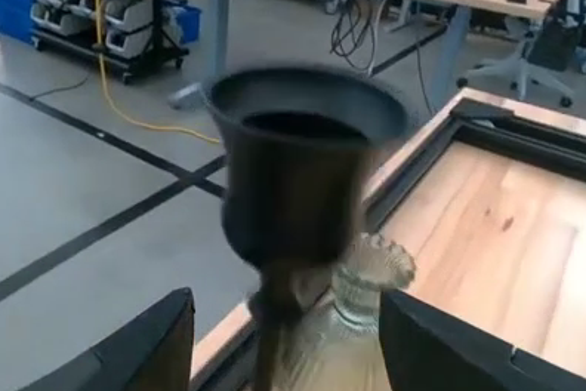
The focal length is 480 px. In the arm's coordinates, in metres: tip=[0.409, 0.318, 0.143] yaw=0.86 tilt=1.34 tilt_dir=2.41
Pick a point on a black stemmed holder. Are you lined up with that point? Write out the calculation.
Black stemmed holder: pixel (301, 153)
Going straight down, the gripper lands at: (291, 314)
Error right in the picture ≈ -0.006 m (measured in the arm's xy plane; from this camera angle, the point appears right of the landing spot)
Error up in the picture ≈ -0.018 m (measured in the arm's xy plane; from this camera angle, the point appears above the landing spot)
Picture right, in the arm's axes = (cos(yaw), sin(yaw)) = (cos(0.86), sin(0.86)) = (0.652, 0.758)
Picture up, in the arm's axes = (-sin(yaw), cos(yaw)) = (-0.758, 0.652)
Move = error right × picture right + error up × picture up = -0.006 × (0.652, 0.758) + (-0.018) × (-0.758, 0.652) = (0.010, -0.016) m
New position = tip + move = (0.409, 0.318) + (0.010, -0.016) = (0.419, 0.302) m
Distance to move = √(0.010² + (-0.016)²) = 0.019 m
Lined up (within 0.02 m)? 0.019 < 0.02, so yes
